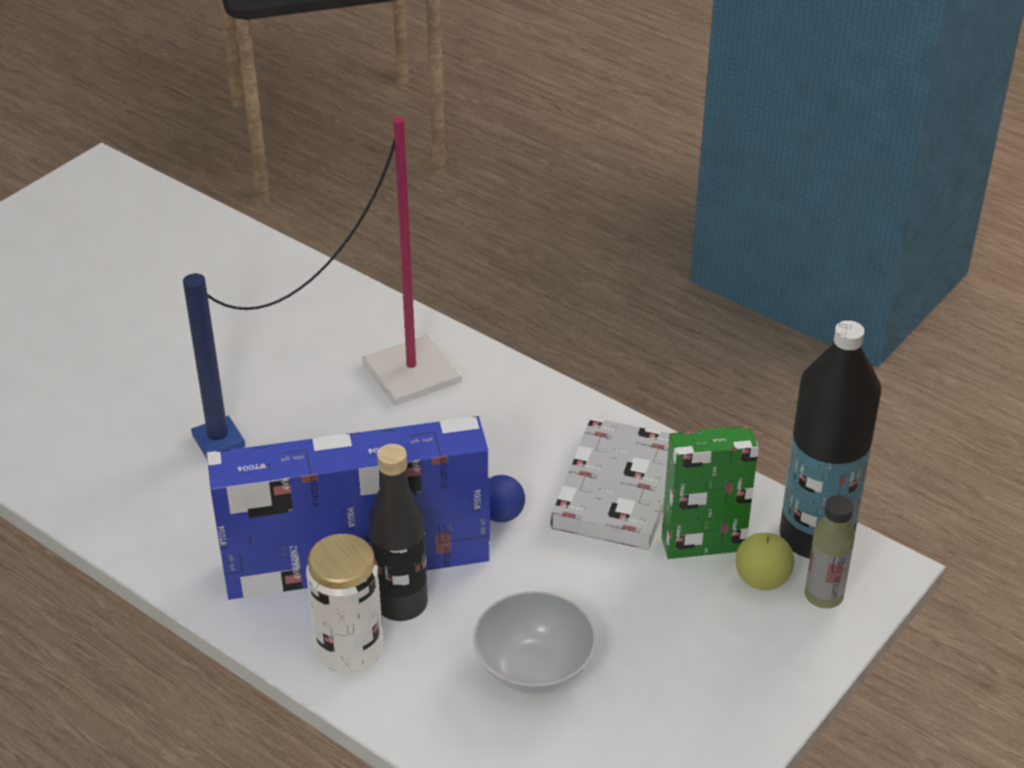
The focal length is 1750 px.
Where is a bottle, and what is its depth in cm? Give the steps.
Location: (830, 436)
Edges: (793, 433), (870, 447)
Size in the image = √((870 - 793)² + (447 - 433)²) = 78 px
Actual size ≈ 8.5 cm
Distance from the camera = focal length · actual size / size in the image = 1750 · 8.5 / 78 = 190.7 cm
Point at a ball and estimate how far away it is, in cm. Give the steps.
Location: (505, 498)
Edges: (507, 475), (507, 521)
Size in the image = 521 - 475 = 46 px
Actual size ≈ 5.4 cm
Distance from the camera = focal length · actual size / size in the image = 1750 · 5.4 / 46 = 205.4 cm
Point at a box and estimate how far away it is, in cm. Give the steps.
Location: (708, 491)
Edges: (665, 488), (752, 495)
Size in the image = √((752 - 665)² + (495 - 488)²) = 87 px
Actual size ≈ 10.1 cm
Distance from the camera = focal length · actual size / size in the image = 1750 · 10.1 / 87 = 203.2 cm
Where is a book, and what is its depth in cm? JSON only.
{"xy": [614, 485], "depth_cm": 208.9}
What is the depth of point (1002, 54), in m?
3.096
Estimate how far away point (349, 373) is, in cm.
228.1
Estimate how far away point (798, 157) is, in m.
3.119
